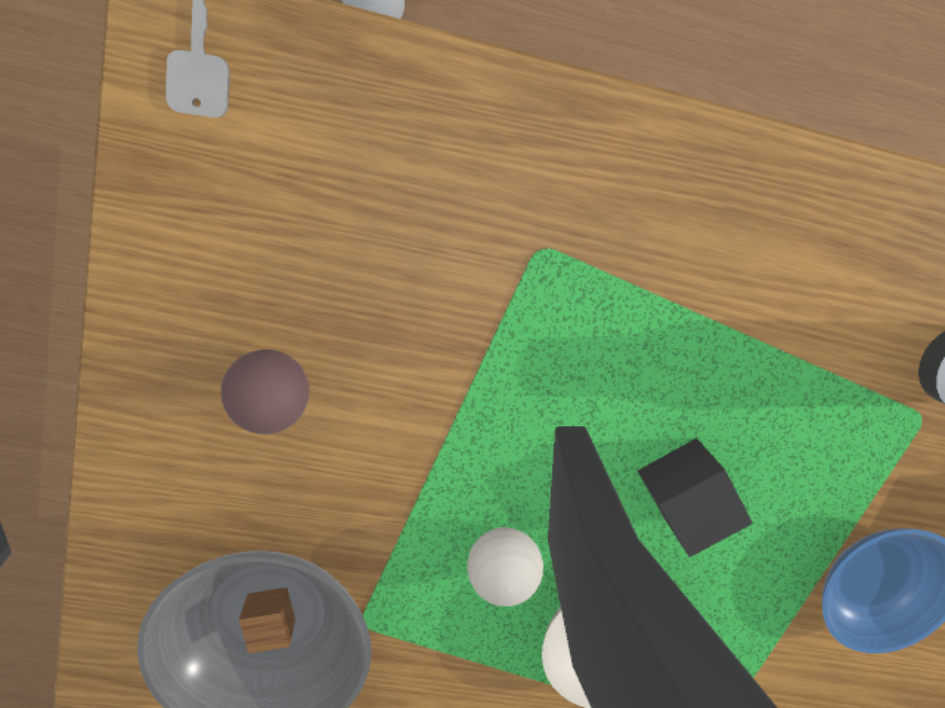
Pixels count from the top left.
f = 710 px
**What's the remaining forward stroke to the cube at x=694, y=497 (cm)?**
~20.6 cm

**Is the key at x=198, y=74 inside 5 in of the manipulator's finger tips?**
no

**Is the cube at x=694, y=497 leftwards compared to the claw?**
no

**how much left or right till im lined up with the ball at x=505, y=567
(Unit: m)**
right 0.057 m

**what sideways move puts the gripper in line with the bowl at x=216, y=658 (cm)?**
left 11.1 cm

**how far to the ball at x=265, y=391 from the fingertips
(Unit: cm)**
~23.3 cm

